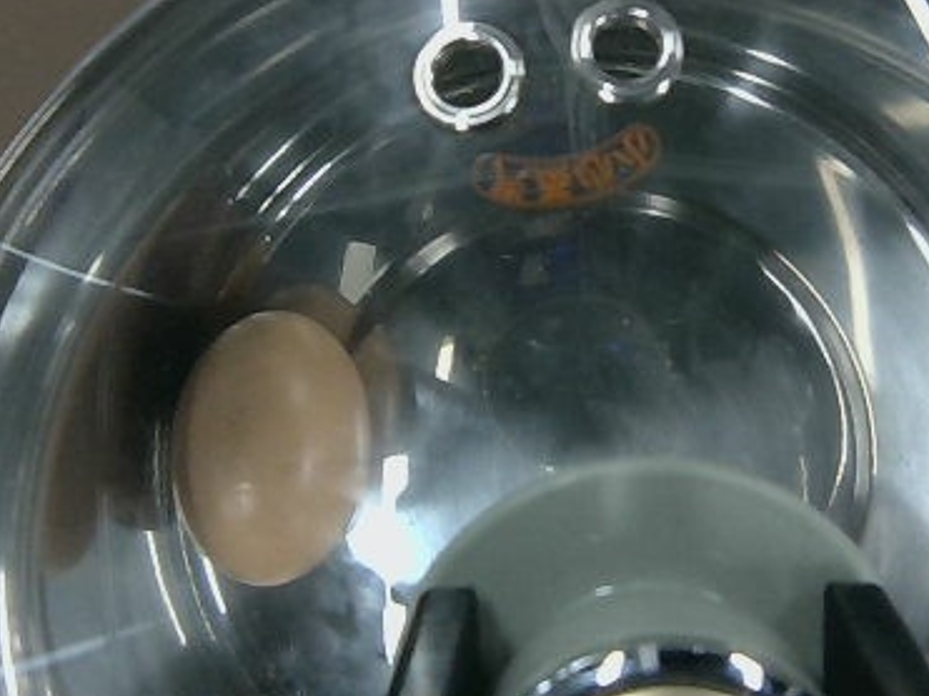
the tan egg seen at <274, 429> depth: 9.4 inches
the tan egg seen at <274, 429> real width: 1.5 inches
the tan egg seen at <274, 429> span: 2.3 inches
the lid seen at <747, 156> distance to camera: 9.7 inches
